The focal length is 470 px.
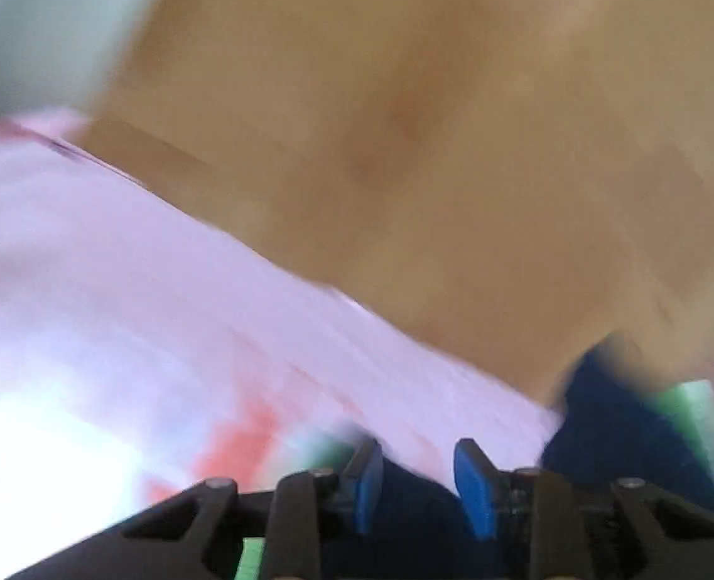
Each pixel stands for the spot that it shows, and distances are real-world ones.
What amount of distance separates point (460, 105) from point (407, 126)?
0.168ft

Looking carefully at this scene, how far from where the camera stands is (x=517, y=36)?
1.154 ft

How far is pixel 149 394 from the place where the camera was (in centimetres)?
24.9

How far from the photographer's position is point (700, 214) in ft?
1.30

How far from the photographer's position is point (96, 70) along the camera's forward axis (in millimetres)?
406

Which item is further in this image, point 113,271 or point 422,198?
point 422,198

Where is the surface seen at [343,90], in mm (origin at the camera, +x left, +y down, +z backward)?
(16, -178, -393)

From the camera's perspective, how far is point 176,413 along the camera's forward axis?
250mm

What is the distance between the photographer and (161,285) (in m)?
0.33

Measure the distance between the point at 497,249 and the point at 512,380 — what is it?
16.7cm

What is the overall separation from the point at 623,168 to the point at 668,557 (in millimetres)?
428

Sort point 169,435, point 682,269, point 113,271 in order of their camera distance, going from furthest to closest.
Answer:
point 682,269
point 113,271
point 169,435

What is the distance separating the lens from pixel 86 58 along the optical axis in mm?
400

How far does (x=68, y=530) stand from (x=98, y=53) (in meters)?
0.45

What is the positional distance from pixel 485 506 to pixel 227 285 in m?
0.32

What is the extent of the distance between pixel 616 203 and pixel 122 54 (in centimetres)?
52.4

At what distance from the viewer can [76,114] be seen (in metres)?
0.41

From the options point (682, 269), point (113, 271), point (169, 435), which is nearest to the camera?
point (169, 435)

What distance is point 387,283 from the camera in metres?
0.47

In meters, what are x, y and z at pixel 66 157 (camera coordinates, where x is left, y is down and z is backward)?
(0.281, -0.131, -0.374)

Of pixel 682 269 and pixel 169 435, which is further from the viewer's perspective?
pixel 682 269

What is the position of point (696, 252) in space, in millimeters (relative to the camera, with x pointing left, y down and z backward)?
(-368, -51, -415)
